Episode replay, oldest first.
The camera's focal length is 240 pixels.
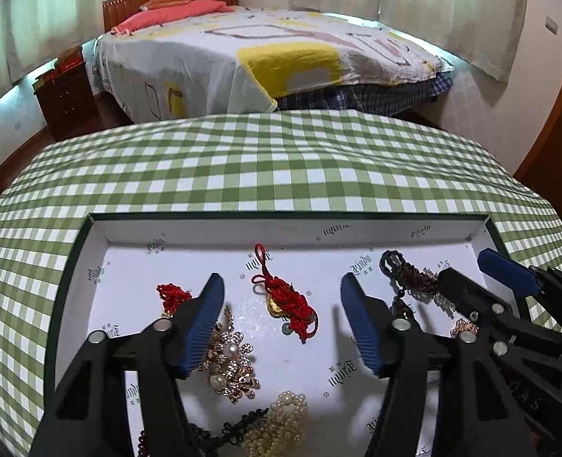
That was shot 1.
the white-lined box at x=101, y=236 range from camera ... 5.7 inches
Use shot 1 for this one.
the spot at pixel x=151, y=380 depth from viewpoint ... 2.0 inches
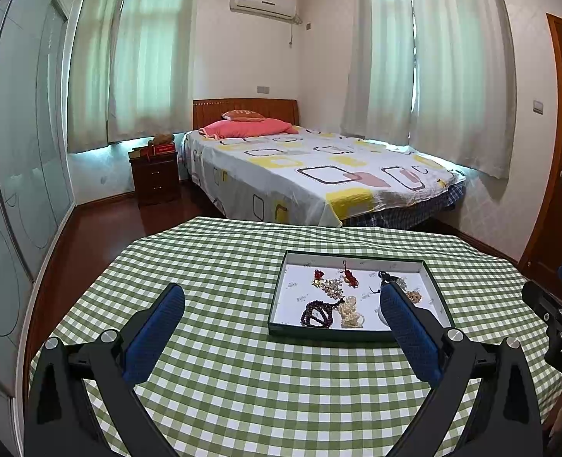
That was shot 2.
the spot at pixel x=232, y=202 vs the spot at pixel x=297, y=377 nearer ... The spot at pixel x=297, y=377
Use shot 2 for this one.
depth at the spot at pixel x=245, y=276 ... 19.8 inches
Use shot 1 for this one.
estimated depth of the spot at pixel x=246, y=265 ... 6.2 inches
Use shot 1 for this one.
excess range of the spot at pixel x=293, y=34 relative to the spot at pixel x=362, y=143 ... 4.7 inches
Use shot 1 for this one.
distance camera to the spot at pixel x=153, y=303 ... 5.3 inches
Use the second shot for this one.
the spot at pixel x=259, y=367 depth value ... 12.3 inches
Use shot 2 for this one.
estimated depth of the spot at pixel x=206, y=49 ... 78.1 inches
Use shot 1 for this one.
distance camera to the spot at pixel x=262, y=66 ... 11.2 inches
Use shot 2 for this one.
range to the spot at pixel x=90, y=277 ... 44.7 inches
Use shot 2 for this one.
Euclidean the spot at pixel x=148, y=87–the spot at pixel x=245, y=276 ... 92.1 inches
